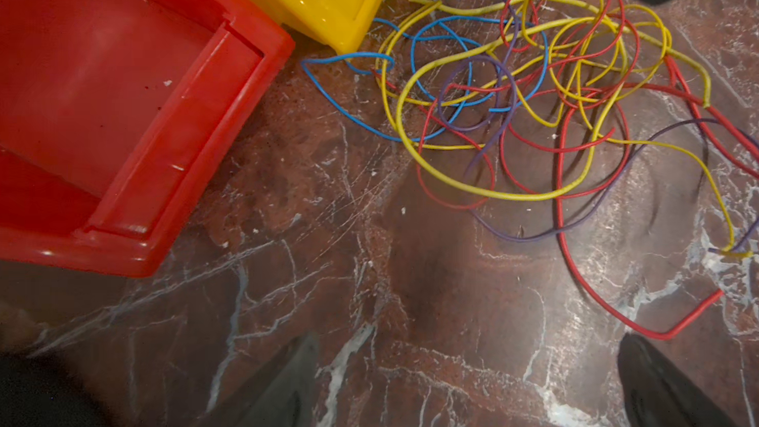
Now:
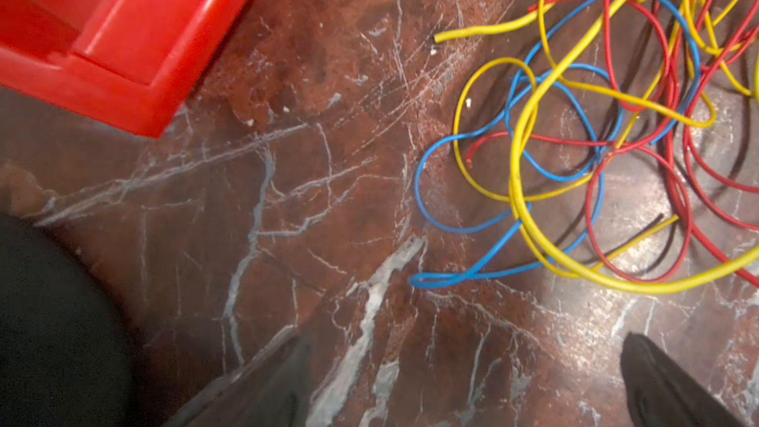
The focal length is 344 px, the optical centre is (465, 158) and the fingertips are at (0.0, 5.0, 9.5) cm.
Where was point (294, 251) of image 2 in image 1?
[267, 349]
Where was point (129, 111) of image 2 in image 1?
[131, 261]
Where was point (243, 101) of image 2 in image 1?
[219, 227]
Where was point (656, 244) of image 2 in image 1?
[550, 305]
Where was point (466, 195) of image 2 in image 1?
[406, 285]
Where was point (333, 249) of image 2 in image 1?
[300, 342]
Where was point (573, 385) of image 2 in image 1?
[497, 426]
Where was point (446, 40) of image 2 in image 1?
[383, 164]
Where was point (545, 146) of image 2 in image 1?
[465, 239]
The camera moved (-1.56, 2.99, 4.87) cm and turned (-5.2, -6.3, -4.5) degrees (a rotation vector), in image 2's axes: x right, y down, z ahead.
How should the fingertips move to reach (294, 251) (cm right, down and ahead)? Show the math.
In image 1: (267, 349)
Lens distortion: small, but non-square pixels can throw off triangulation
Estimated depth ≈ 14.0 cm
Right of the camera ≈ -6.9 cm
Down from the camera ≈ 3.6 cm
From the fingertips = (right, down, depth) − fingertips = (-6.9, 3.6, 14.0) − (0.0, 5.0, 9.5) = (-6.9, -1.4, 4.5) cm
Between the fingers? no
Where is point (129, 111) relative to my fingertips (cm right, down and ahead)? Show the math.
In image 1: (131, 261)
Lens distortion: small, but non-square pixels can throw off triangulation
Estimated depth ≈ 10.9 cm
Right of the camera = (x − centre x) × depth ÷ focal length = (129 − 465) × 10.9 ÷ 344 = -10.6 cm
Down from the camera = (y − centre y) × depth ÷ focal length = (111 − 158) × 10.9 ÷ 344 = -1.5 cm
From the fingertips = (right, down, depth) − fingertips = (-10.6, -1.5, 10.9) − (0.0, 5.0, 9.5) = (-10.6, -6.5, 1.4) cm
Between the fingers? no
